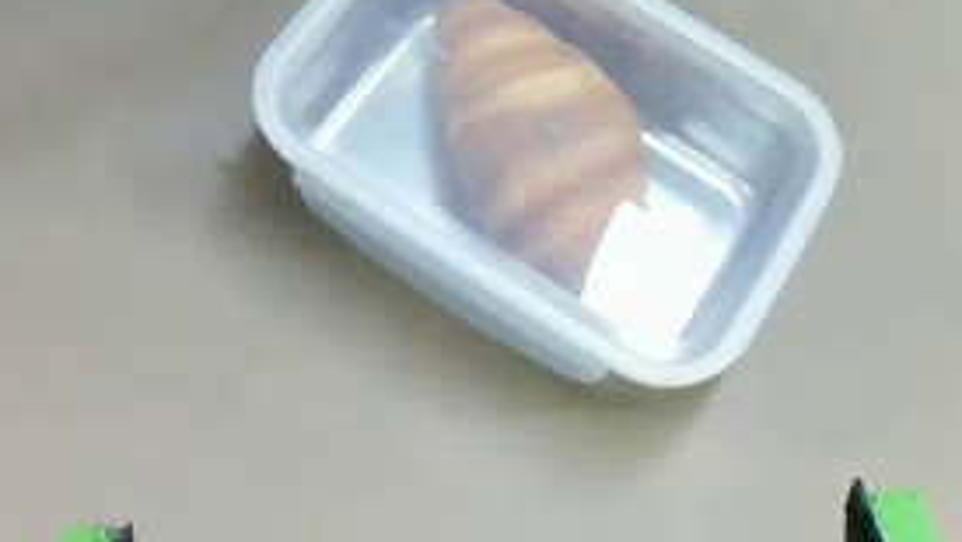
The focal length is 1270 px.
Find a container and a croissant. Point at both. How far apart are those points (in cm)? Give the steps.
Container: pixel (379, 99), depth ~ 49.7 cm
Croissant: pixel (543, 134), depth ~ 45.2 cm
Difference in the image plane ~ 6.4 cm
Depth difference = 49.7 - 45.2 = 4.5 cm
Total distance = sqrt(difference in the image plane**2 + depth difference**2) = sqrt(6.4**2 + 4.5**2) = 7.8 cm
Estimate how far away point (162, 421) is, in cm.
43.1
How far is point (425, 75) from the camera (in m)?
0.51
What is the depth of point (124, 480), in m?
0.42
